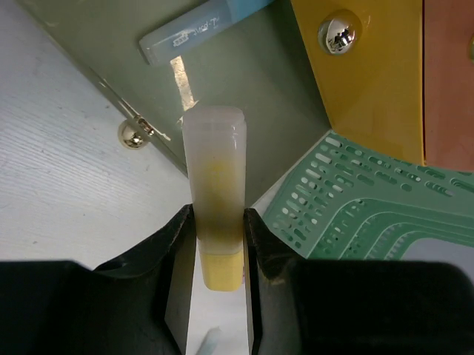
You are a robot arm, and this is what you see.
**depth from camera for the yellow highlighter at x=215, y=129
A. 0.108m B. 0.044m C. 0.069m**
A

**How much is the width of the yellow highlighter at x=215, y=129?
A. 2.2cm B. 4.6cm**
A

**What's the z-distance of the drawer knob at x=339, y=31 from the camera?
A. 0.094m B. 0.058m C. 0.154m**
C

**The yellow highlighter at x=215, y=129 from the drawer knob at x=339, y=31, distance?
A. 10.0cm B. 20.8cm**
A

